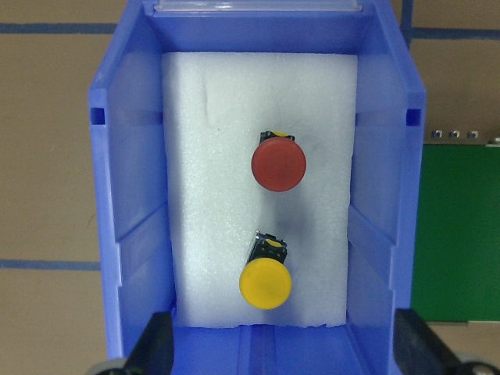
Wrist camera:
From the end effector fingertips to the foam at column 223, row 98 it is 209 millimeters.
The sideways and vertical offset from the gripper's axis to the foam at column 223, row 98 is 38 millimeters left and 120 millimeters up.
